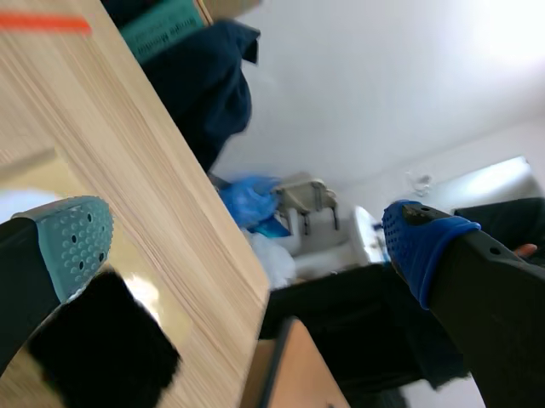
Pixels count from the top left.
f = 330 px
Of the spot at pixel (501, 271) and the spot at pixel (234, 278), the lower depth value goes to the spot at pixel (501, 271).
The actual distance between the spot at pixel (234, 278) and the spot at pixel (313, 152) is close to 1.49 meters.
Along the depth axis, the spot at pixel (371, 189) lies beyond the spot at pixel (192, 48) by 1.91 meters.
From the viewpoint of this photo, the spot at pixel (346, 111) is 1.66 meters away.
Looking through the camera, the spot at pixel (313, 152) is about 1.96 meters away.
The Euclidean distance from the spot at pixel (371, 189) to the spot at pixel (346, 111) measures 0.96 meters.
